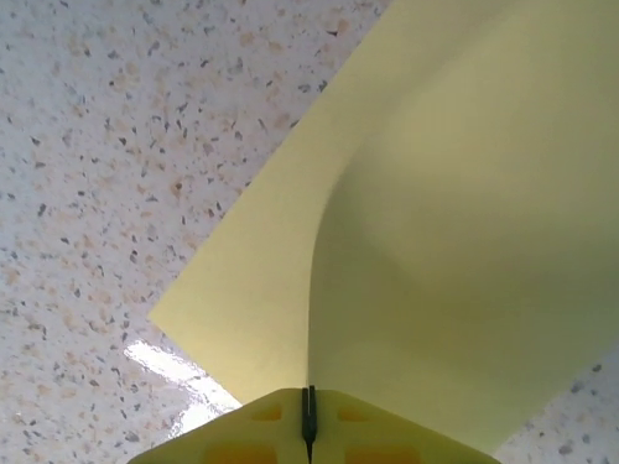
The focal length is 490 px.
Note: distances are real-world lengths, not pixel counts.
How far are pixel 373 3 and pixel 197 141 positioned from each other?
0.207 feet

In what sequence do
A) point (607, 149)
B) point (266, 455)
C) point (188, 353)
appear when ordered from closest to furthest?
point (266, 455)
point (607, 149)
point (188, 353)

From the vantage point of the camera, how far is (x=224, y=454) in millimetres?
69

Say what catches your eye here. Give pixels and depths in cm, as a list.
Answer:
- sheet (500, 244): 12.8 cm

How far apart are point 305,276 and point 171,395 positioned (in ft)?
0.182

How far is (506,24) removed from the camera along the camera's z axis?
0.127 meters

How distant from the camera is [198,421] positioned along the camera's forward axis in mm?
144

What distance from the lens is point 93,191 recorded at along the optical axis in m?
0.150

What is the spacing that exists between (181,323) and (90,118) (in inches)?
2.75

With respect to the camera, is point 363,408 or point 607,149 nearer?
point 363,408

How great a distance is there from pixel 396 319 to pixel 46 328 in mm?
111

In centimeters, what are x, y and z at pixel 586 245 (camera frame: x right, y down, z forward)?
(7.1, 0.4, 12.4)

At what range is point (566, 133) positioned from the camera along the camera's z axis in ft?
0.409

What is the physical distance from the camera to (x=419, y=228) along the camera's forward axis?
5.18 inches

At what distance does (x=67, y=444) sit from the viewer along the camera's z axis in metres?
0.152

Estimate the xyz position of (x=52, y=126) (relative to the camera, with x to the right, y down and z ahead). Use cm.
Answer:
(-8.2, -3.3, 15.2)

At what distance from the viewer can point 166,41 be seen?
5.70 inches

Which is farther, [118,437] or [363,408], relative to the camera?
[118,437]
